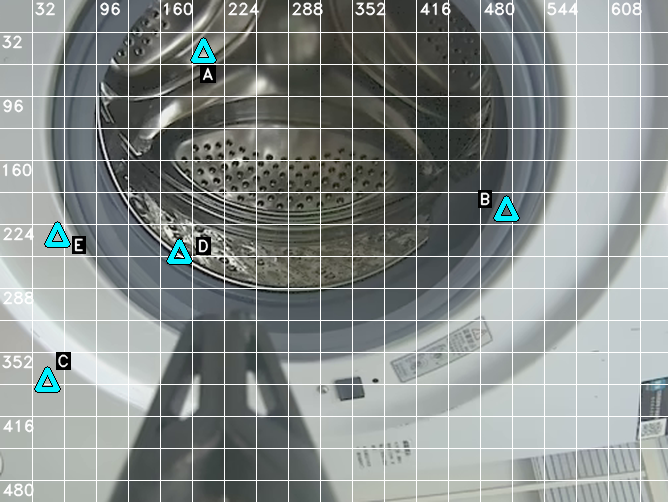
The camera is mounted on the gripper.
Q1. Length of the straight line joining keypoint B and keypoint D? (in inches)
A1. 10.5

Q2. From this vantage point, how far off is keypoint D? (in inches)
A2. 21.9

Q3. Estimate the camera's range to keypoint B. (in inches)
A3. 18.9

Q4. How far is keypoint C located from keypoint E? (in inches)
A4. 5.5

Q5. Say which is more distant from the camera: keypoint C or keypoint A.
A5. keypoint A

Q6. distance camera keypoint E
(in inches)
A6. 18.9

